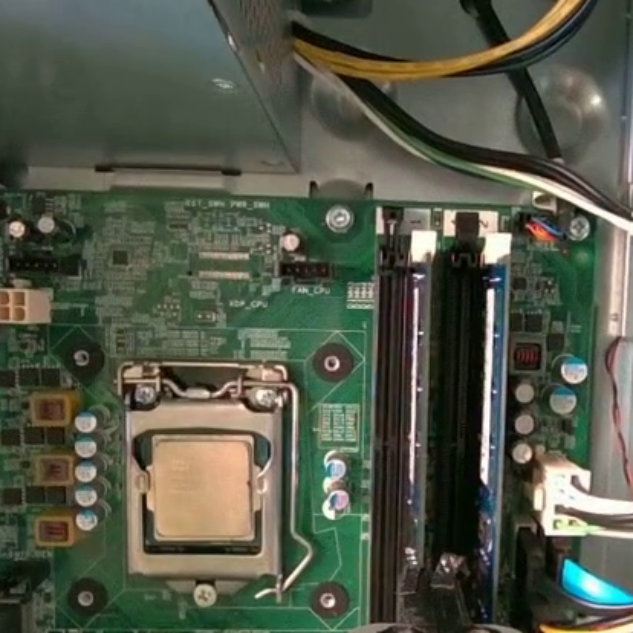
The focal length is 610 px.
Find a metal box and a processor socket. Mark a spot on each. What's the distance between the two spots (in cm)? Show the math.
Metal box: at (89, 72), depth ≈ 10.9 cm
Processor socket: at (204, 488), depth ≈ 18.1 cm
Gap across the image ≈ 9.1 cm
Depth gap = 18.1 - 10.9 = 7.2 cm
Total distance = √(gap across the image² + depth gap²) = √(9.1² + 7.2²) = 11.6 cm
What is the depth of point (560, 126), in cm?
19.4
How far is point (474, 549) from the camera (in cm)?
17.7
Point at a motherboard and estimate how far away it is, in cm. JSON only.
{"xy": [42, 259], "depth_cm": 17.9}
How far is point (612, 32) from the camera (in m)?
0.192
